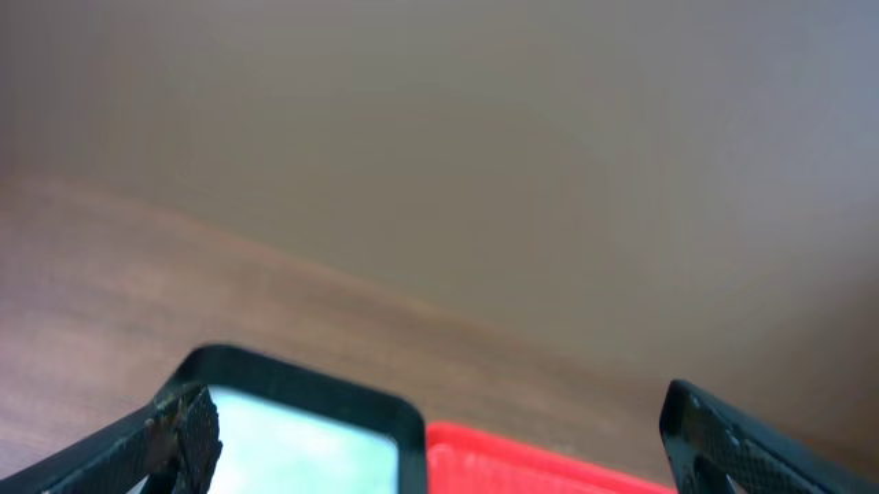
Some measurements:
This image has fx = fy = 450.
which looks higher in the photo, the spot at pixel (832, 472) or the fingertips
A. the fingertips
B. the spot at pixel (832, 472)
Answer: A.
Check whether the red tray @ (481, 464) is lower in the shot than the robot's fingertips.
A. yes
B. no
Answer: A.
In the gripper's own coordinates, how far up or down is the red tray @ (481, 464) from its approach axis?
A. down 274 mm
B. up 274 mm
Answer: A.
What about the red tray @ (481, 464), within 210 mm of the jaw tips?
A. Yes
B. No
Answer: B.
